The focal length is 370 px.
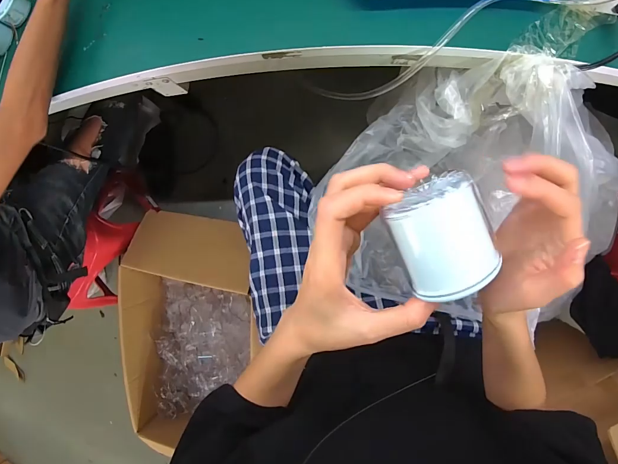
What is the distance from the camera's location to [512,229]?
237 millimetres

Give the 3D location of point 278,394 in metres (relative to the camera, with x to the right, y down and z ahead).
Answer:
(-0.036, 0.159, 0.338)

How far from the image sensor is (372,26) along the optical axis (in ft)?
1.159

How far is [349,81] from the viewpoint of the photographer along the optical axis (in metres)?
1.023

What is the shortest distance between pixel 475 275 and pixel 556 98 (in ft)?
0.999

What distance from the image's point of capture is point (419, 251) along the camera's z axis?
0.627 ft

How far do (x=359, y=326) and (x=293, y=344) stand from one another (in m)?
0.065

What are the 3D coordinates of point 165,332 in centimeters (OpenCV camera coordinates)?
(-43.9, 29.6, 100.8)

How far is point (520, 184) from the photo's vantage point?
168 millimetres

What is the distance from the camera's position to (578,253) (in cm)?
15.4

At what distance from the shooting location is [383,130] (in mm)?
469

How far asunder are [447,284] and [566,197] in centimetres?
8.4

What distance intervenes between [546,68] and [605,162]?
0.189m

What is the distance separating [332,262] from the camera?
0.205m

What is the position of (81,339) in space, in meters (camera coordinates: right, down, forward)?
(-0.918, 0.418, 1.190)

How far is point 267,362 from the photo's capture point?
297 mm
